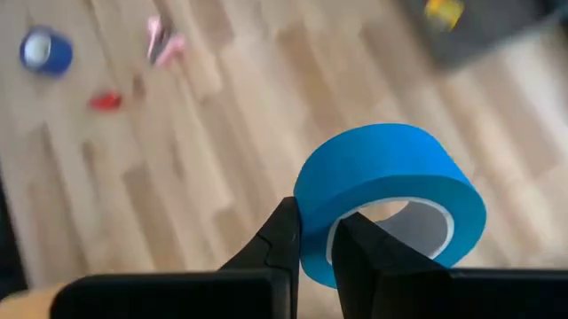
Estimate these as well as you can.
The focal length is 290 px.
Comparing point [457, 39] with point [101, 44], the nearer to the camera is point [457, 39].
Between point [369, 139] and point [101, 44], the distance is 45.5 centimetres.
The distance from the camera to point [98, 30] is 40.8 centimetres.
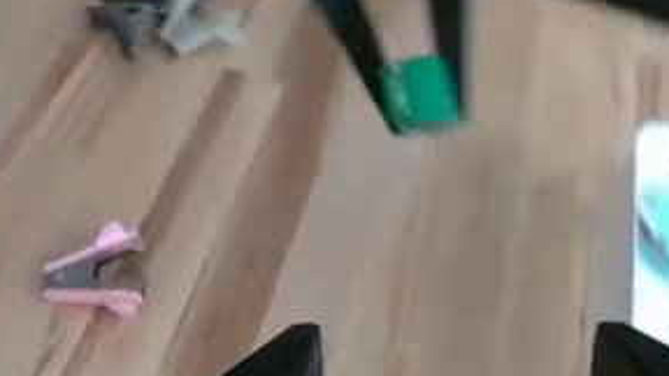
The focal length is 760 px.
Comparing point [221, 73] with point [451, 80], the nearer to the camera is point [451, 80].
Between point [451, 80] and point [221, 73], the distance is 35.1 centimetres.
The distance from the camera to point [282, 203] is 48.2 centimetres.
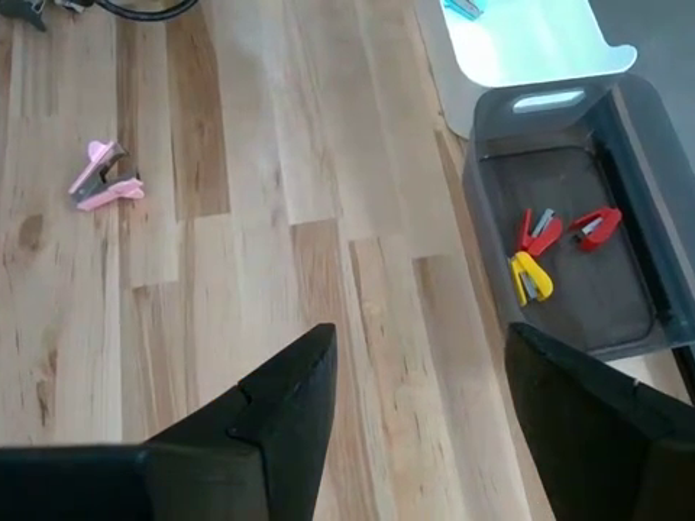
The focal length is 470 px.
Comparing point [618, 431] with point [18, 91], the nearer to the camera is point [618, 431].
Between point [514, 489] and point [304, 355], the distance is 29.3 centimetres.
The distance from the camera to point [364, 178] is 39.1 centimetres.
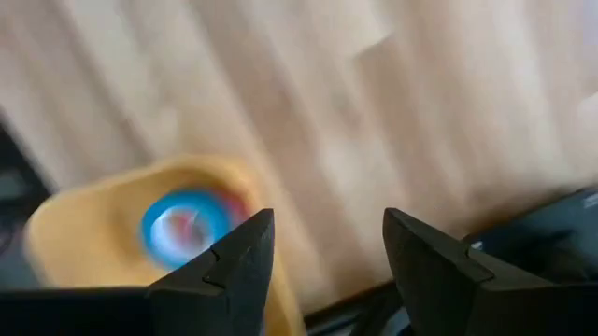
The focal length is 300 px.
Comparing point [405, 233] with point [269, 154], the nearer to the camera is point [405, 233].
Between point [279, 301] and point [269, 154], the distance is 14.0 centimetres.
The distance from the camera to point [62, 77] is 24.6 centimetres.
